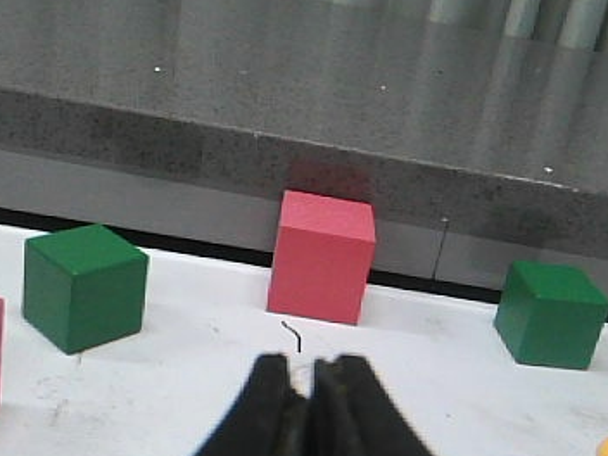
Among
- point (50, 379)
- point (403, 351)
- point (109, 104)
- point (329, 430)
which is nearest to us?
point (329, 430)

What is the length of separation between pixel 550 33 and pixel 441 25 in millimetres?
171

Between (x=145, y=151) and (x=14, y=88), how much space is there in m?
0.091

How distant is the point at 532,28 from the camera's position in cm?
117.4

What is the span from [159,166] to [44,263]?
0.138m

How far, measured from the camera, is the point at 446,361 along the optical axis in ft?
1.695

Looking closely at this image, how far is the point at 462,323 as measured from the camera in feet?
1.854

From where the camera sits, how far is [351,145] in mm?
568

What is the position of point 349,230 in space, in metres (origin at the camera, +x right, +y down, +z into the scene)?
(0.028, 0.002, 0.520)

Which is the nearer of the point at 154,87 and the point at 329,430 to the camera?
the point at 329,430

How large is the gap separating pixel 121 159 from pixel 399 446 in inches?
19.55

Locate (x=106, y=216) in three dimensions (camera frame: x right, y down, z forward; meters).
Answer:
(-0.137, -0.008, 0.592)

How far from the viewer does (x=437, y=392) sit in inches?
19.12

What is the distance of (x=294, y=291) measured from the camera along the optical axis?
1.731 ft

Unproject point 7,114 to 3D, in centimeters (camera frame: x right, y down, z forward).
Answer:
(-19.2, -7.3, 55.6)

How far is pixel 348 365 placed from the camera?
0.393 ft

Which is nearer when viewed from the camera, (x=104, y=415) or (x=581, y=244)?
(x=104, y=415)

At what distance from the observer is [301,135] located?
0.568 metres

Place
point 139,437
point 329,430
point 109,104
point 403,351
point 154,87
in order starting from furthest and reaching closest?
1. point 154,87
2. point 109,104
3. point 403,351
4. point 139,437
5. point 329,430

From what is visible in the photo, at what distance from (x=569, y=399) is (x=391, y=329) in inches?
4.53

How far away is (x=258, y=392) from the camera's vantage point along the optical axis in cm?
11.2

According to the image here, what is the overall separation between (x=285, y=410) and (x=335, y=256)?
40.8cm

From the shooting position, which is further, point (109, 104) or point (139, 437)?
point (109, 104)
